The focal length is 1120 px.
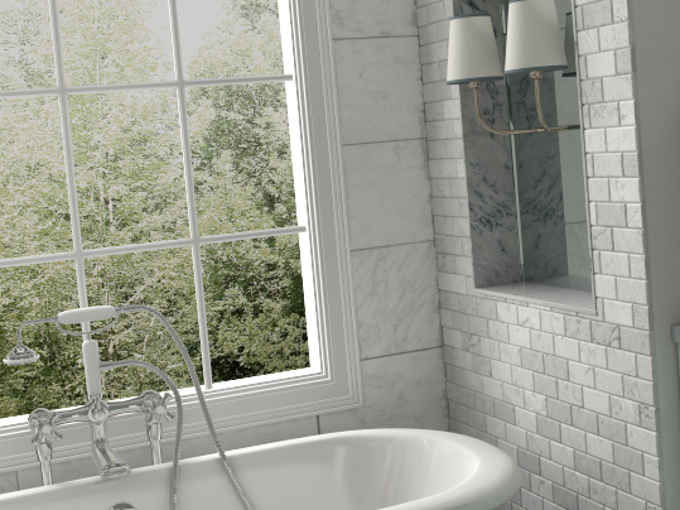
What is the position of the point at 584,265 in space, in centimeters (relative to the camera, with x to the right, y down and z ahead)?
(76, 3, 347)

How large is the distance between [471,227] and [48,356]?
555 cm

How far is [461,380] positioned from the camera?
3943 mm

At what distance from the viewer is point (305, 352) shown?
9.32 meters

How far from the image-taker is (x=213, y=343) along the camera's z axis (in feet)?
29.6

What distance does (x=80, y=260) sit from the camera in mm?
3572

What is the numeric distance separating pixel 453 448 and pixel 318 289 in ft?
2.53

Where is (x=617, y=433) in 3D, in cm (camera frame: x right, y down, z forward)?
(77, 49, 310)

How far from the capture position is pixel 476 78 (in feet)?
11.3

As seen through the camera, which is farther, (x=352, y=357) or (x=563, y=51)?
(x=352, y=357)

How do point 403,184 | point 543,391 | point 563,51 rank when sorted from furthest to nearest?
point 403,184 → point 543,391 → point 563,51

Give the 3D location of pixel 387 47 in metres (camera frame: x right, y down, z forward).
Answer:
(0.17, -0.73, 3.89)

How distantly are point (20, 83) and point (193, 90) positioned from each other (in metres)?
1.32

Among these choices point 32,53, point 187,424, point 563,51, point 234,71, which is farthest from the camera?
point 234,71

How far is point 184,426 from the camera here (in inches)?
146

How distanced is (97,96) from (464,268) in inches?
213

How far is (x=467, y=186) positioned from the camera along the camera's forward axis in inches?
147

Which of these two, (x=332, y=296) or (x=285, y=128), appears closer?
(x=332, y=296)

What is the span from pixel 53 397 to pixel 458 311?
542 centimetres

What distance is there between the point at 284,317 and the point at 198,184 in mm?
1307

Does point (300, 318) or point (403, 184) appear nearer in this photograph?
point (403, 184)

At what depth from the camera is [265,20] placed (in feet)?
29.6

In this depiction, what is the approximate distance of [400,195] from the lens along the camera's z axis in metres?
3.94
